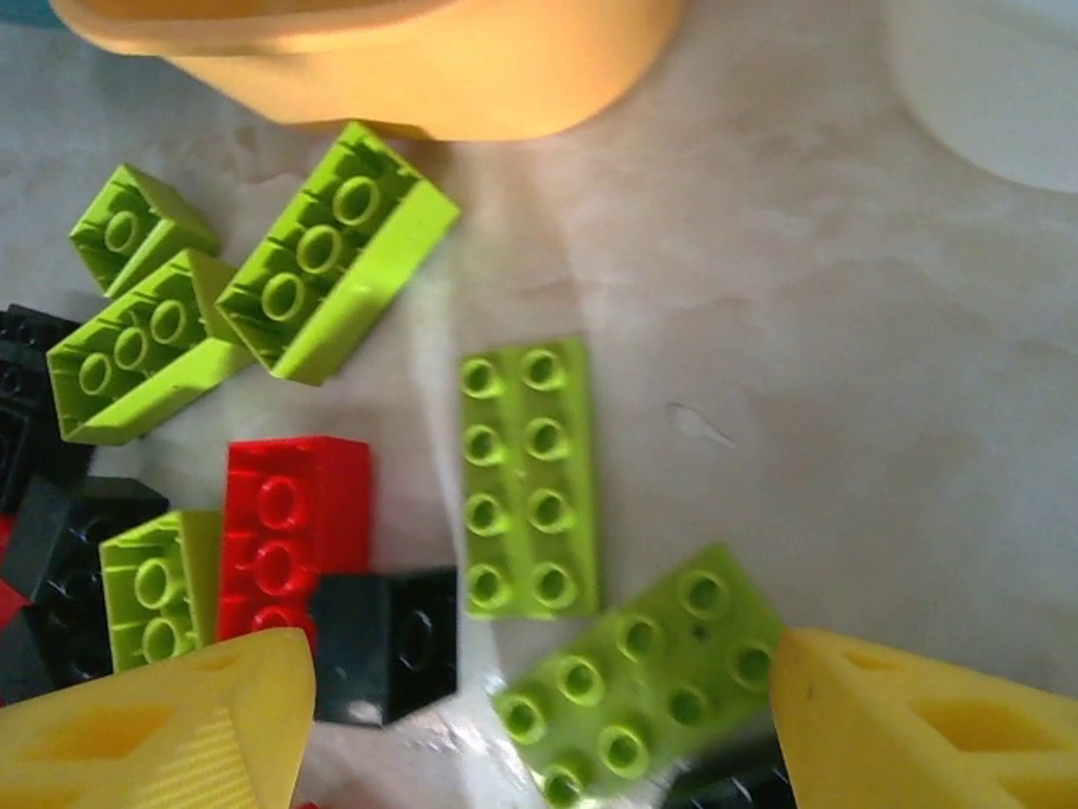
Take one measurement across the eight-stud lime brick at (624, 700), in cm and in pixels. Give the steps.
True size ≈ 6.1 cm
Edges: (527, 765), (766, 607)
Apparent size = sqrt((766 - 527)^2 + (765 - 607)^2) = 287 px
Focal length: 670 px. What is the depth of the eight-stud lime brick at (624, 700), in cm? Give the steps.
Distance from the camera = focal length * true size / apparent size = 670 * 6.1 / 287 = 14.2 cm
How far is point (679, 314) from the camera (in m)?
0.156
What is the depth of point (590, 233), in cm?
16.7
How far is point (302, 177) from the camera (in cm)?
20.7
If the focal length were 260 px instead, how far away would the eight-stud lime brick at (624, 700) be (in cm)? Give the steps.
Distance from the camera = focal length * true size / apparent size = 260 * 6.1 / 287 = 5.5 cm
